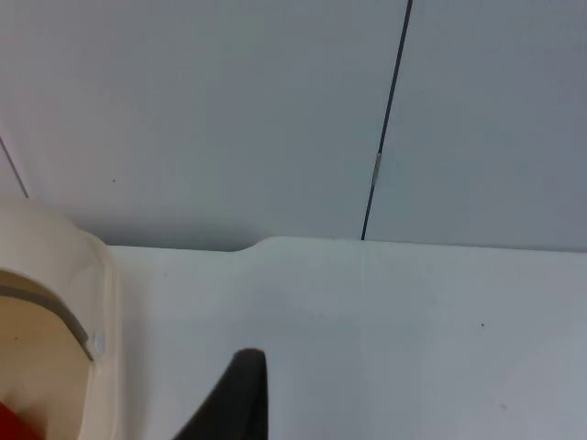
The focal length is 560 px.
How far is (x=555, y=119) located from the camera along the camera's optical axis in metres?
0.54

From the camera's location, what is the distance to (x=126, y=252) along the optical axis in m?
0.69

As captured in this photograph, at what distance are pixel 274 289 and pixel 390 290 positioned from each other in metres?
0.14

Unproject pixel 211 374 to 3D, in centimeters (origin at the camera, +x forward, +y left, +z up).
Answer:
(58.0, 8.4, -14.3)

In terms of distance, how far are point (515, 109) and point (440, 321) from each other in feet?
0.79

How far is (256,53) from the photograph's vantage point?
495 millimetres

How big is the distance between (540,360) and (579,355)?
0.146 feet

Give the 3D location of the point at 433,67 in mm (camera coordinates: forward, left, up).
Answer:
(495, -124, 149)

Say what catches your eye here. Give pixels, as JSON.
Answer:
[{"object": "red block", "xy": [12, 423]}]

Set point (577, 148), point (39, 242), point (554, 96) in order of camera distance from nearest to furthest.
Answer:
point (39, 242) < point (554, 96) < point (577, 148)

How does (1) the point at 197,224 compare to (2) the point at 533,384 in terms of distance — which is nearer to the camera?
(2) the point at 533,384

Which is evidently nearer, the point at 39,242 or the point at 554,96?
the point at 39,242

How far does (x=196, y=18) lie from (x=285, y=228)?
0.951 ft

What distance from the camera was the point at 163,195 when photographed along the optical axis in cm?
65.8

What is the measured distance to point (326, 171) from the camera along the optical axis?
609 mm

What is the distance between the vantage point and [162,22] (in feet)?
1.56

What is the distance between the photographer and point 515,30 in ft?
1.52

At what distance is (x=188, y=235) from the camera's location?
2.347ft
